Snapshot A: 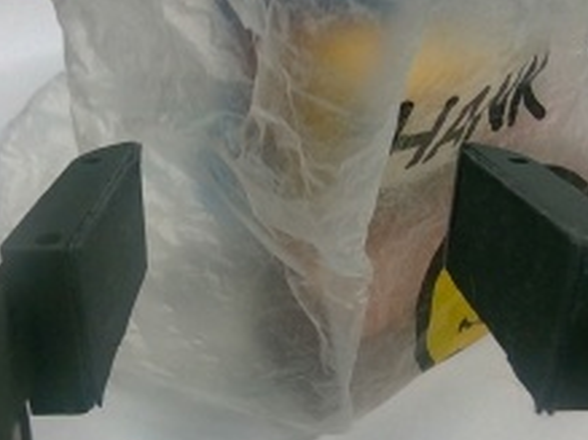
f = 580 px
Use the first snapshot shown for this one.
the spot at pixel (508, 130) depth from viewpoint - 0.20m
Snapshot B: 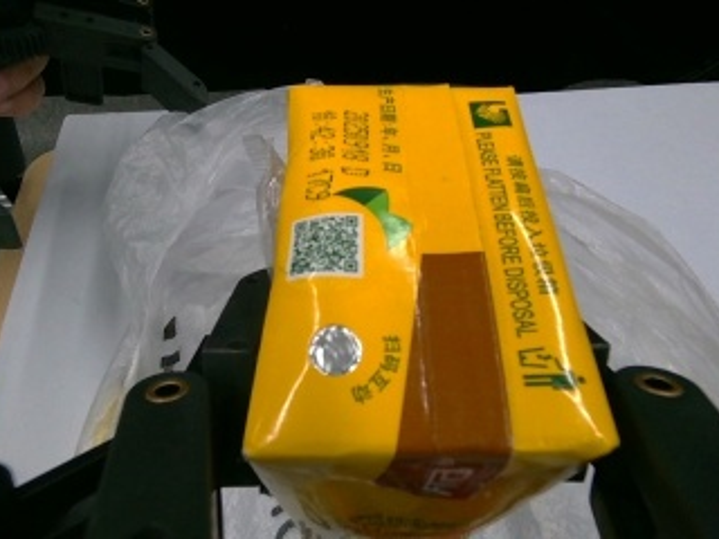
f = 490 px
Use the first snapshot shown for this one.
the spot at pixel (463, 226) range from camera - 0.11m
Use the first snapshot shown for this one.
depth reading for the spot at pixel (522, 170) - 0.10m
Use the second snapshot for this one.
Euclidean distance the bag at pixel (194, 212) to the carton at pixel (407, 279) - 0.15m
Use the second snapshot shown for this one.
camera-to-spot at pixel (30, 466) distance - 0.20m
